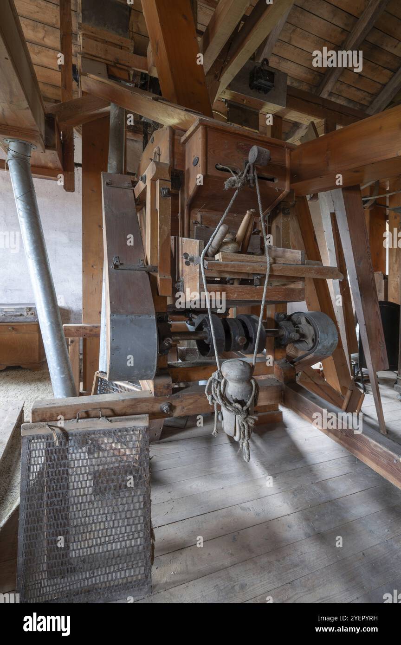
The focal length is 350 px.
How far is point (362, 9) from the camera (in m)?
3.170
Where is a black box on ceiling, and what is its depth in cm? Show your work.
Location: (261, 82)
Endpoints: (234, 77), (286, 90)
Size in pixels = √((286 - 234)² + (90 - 77)²) = 54 px
Actual size ≈ 37.7 cm
Distance from the camera = focal length × actual size / size in pixels = 350 × 37.7 / 54 = 244.4 cm
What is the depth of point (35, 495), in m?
1.420
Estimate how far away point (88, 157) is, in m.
2.888
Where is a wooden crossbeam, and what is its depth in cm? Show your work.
Location: (141, 403)
Endpoints: (33, 411), (280, 393)
Size in pixels = √((280 - 33)² + (411 - 393)²) = 248 px
Actual size ≈ 113.6 cm
Distance from the camera = focal length × actual size / size in pixels = 350 × 113.6 / 248 = 160.3 cm
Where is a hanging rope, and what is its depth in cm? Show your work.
Location: (218, 377)
Endpoints: (244, 457), (247, 165)
Size in pixels = √((247 - 244)² + (457 - 165)²) = 292 px
Actual size ≈ 107.4 cm
Distance from the camera = focal length × actual size / size in pixels = 350 × 107.4 / 292 = 128.7 cm
